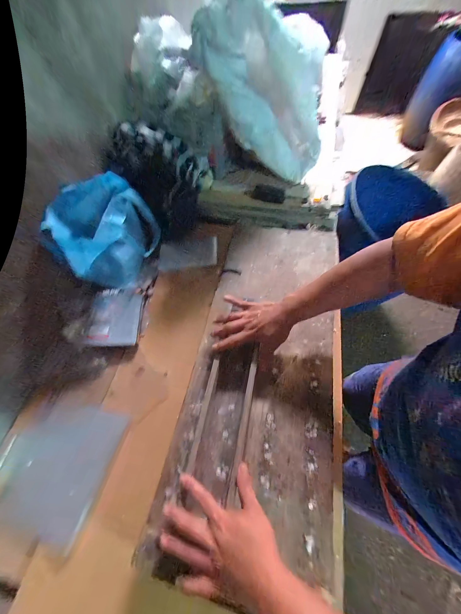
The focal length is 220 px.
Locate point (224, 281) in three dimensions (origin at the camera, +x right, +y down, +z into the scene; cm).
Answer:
(-1.7, -7.0, 60.1)

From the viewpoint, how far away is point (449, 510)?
24.2 centimetres

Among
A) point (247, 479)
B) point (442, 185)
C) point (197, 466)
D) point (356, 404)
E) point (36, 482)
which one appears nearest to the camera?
point (247, 479)

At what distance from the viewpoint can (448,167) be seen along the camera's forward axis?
124.4cm

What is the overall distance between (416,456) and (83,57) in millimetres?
999

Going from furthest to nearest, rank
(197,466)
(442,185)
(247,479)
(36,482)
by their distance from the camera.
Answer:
(442,185) → (36,482) → (197,466) → (247,479)

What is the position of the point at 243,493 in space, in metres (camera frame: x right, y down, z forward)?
(0.020, 0.287, 0.340)

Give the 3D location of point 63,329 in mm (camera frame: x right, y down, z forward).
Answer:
(-422, 57, 559)

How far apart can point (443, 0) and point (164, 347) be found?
289.5cm

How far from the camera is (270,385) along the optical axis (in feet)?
1.50

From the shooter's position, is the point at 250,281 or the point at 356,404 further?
the point at 356,404

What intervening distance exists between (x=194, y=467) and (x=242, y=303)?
0.32 meters

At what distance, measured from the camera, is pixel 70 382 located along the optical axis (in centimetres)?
55.7

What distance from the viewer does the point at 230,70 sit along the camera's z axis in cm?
55.5

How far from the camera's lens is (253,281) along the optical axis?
1.922 ft

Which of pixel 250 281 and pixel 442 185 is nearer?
pixel 250 281

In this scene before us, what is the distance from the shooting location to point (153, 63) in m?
0.58

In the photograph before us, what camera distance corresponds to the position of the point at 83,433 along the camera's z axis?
1.769 feet

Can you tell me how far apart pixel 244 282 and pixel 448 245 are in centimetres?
39.8

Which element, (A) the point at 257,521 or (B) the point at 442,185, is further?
(B) the point at 442,185

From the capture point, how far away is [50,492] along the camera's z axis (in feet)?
1.47

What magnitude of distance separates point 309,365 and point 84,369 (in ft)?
1.79

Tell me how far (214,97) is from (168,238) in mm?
396
